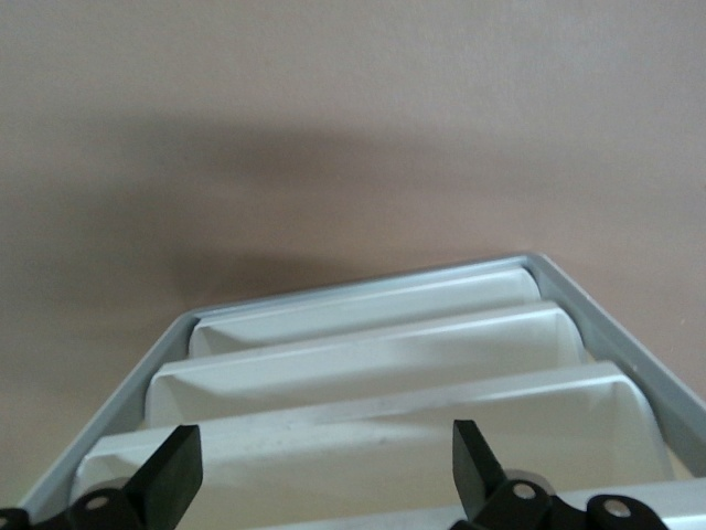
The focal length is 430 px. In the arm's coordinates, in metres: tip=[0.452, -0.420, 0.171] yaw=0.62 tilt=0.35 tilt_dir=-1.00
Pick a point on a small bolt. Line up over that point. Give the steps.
Small bolt: pixel (613, 507)
Spot straight below the gripper: (345, 253)
Gap right in the picture: about 0.070 m
Gap up in the picture: about 0.036 m (measured parallel to the ground, though from here the point appears below the landing spot)
Picture right, in the arm's axes = (cos(yaw), sin(yaw)) = (cos(0.62), sin(0.62)) = (0.814, 0.581)
Picture up, in the arm's axes = (-sin(yaw), cos(yaw)) = (-0.581, 0.814)
Move = gap right * picture right + gap up * picture up = 0.070 * (0.814, 0.581) + 0.036 * (-0.581, 0.814) = (0.036, 0.070) m
New position = tip + move = (0.452, -0.420) + (0.036, 0.070) = (0.488, -0.350) m
Distance to move = sqrt(0.036^2 + 0.070^2) = 0.079 m
Lined up to begin with (within 0.02 m)? 0.079 >= 0.02, so no
